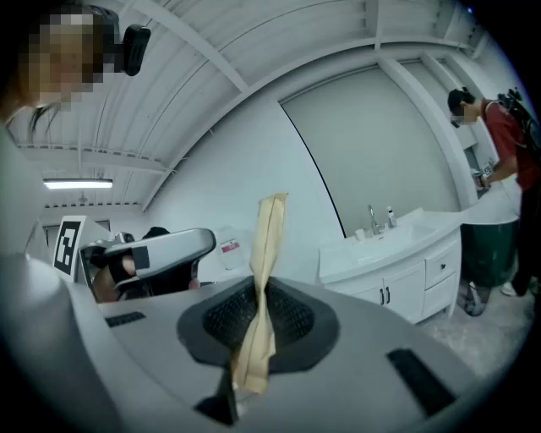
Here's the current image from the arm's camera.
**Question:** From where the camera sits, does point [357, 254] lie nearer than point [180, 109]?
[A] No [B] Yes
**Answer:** B

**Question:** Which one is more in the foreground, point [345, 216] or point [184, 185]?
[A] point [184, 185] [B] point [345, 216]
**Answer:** B

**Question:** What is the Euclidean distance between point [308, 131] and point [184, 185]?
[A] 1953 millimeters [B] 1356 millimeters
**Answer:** A

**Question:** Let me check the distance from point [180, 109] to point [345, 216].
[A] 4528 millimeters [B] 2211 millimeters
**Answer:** B

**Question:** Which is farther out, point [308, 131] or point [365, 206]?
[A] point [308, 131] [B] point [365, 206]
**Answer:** A

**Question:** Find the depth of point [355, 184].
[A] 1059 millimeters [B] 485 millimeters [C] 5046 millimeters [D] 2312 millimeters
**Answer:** A

